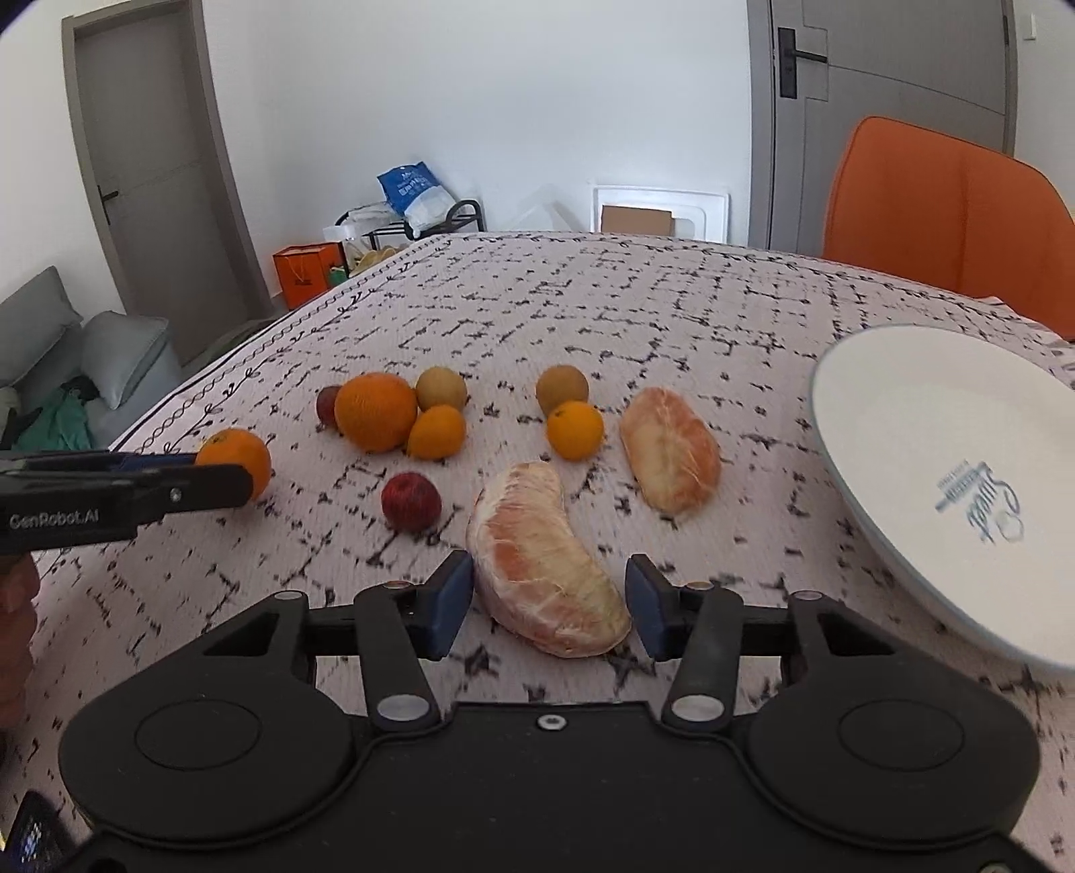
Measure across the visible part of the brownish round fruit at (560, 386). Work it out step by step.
Physical size ≈ 2.4 cm
Edges: (536, 396), (585, 378)
Apparent size = √((585 - 536)² + (396 - 378)²) = 52 px
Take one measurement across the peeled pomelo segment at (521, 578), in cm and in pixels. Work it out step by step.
Physical size ≈ 3.2 cm
Edges: (482, 599), (583, 546)
Apparent size = √((583 - 482)² + (599 - 546)²) = 114 px
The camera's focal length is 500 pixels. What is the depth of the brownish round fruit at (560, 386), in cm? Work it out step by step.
Depth = focal length × physical size / apparent size = 500 × 2.4 / 52 = 23.1 cm
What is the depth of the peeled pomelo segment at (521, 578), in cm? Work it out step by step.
Depth = focal length × physical size / apparent size = 500 × 3.2 / 114 = 14.0 cm
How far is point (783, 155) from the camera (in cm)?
123.5
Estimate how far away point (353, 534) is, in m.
0.197
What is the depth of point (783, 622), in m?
0.082
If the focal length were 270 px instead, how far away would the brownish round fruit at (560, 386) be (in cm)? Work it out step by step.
Depth = focal length × physical size / apparent size = 270 × 2.4 / 52 = 12.5 cm
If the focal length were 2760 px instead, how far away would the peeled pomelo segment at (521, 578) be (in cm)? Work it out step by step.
Depth = focal length × physical size / apparent size = 2760 × 3.2 / 114 = 77.5 cm
